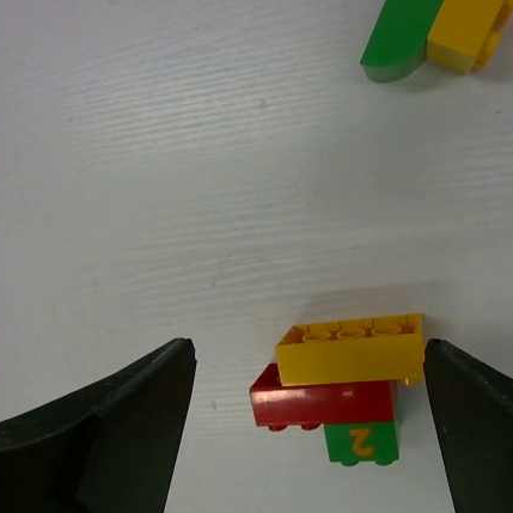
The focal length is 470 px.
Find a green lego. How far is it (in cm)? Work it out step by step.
Location: (352, 441)
Endpoints: (328, 446), (397, 442)
Apparent size = sqrt((397 - 328)**2 + (446 - 442)**2) = 69 px
Real size ~ 3.1 cm
Distance from the camera = focal length * real size / apparent size = 470 * 3.1 / 69 = 21.1 cm
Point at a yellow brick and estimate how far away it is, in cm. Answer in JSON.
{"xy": [367, 348], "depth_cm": 19.5}
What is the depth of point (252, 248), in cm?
22.9
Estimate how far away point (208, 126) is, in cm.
22.0
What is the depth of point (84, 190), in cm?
24.2
